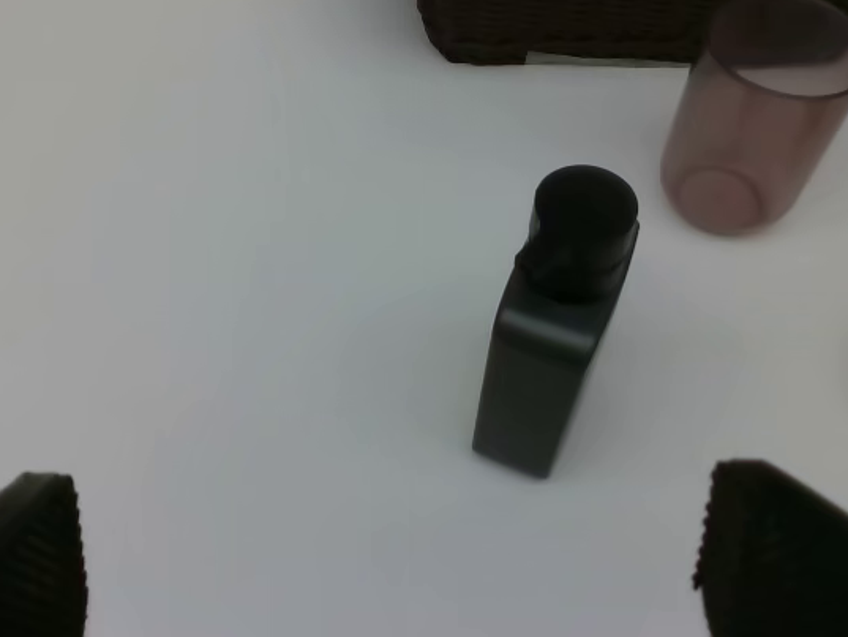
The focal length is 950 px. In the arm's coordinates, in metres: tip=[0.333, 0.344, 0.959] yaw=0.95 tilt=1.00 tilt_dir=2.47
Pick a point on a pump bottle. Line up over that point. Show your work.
Pump bottle: at (555, 337)
Going straight down, the gripper lands: below the image
Error right in the image ≈ 0.067 m
Error up in the image ≈ 0.103 m
Image right, in the arm's axes = (cos(yaw), sin(yaw)) = (cos(0.95), sin(0.95)) = (0.582, 0.813)
Image up, in the arm's axes = (-sin(yaw), cos(yaw)) = (-0.813, 0.582)
Move = error right × image right + error up × image up = 0.067 × (0.582, 0.813) + 0.103 × (-0.813, 0.582) = (-0.045, 0.114) m
New position = tip + move = (0.333, 0.344) + (-0.045, 0.114) = (0.288, 0.458) m
Length of the move = √((-0.045)² + 0.114²) = 0.123 m
Lined up before moving (within 0.02 m)? 0.123 ≥ 0.02, so no
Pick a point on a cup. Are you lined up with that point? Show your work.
Cup: at (760, 116)
Going straight down, the gripper lands: below the image
Error right in the image ≈ 0.165 m
Error up in the image ≈ 0.214 m
Image right, in the arm's axes = (cos(yaw), sin(yaw)) = (cos(0.95), sin(0.95)) = (0.582, 0.813)
Image up, in the arm's axes = (-sin(yaw), cos(yaw)) = (-0.813, 0.582)
Move = error right × image right + error up × image up = 0.165 × (0.582, 0.813) + 0.214 × (-0.813, 0.582) = (-0.078, 0.259) m
New position = tip + move = (0.333, 0.344) + (-0.078, 0.259) = (0.255, 0.603) m
Length of the move = √((-0.078)² + 0.259²) = 0.270 m
Lined up (within 0.02 m)? 0.270 ≥ 0.02, so no
